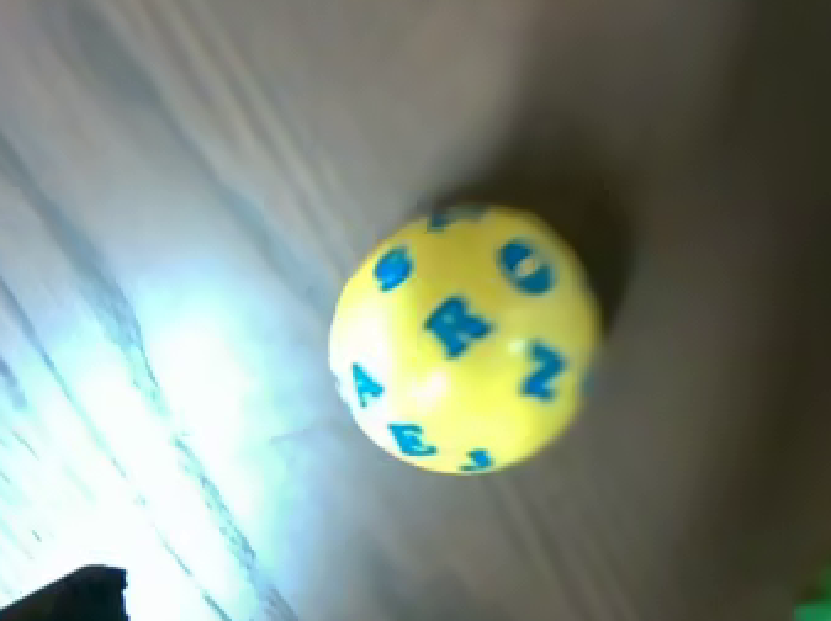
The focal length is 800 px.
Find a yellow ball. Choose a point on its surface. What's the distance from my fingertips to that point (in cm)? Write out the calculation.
Where the fingertips would meet: at (493, 612), depth ≈ 9.5 cm
Yellow ball: at (464, 326), depth ≈ 17.1 cm
Ahead = object depth − fingertip depth = 17.1 − 9.5 = 7.6 cm
Right of the fingertips ≈ -0.7 cm
Down from the fingertips ≈ -3.4 cm
Total distance = √(ahead² + right² + down²) = √(7.6² + (-0.7)² + (-3.4)²) = 8.4 cm
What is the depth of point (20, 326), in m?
0.23
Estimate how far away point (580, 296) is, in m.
0.19
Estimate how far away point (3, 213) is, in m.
0.22
